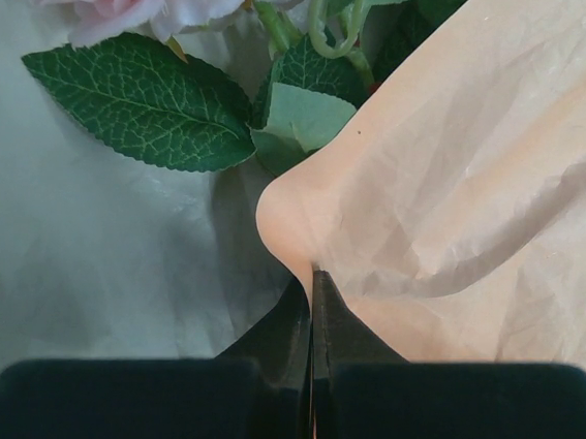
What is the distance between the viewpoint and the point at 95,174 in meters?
0.115

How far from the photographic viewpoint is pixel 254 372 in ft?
0.119

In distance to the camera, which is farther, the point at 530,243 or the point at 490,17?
the point at 530,243

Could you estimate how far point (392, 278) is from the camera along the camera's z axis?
162mm

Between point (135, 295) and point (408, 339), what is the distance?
0.348 feet

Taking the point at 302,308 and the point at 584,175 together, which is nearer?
the point at 302,308

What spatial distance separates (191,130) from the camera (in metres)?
0.117

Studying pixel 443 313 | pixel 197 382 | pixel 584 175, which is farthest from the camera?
pixel 584 175

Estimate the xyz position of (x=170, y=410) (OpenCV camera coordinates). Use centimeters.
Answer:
(-0.9, 1.3, 3.2)

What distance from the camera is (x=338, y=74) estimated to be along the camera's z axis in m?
0.126

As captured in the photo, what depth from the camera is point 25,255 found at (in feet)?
0.367

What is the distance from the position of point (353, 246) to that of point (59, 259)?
0.284 ft

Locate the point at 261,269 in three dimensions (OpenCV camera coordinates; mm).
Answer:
(-10, 16, 144)

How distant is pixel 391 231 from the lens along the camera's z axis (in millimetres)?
155

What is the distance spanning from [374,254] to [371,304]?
20 millimetres

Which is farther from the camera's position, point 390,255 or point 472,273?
point 472,273

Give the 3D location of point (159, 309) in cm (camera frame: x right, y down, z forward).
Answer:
(-3.8, 2.6, 13.1)

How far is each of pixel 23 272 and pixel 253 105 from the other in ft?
0.235

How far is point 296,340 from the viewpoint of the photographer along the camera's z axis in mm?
87

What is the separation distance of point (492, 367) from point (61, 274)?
0.368ft

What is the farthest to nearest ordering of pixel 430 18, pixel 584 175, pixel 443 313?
pixel 584 175
pixel 443 313
pixel 430 18

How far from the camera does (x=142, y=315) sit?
0.422 ft
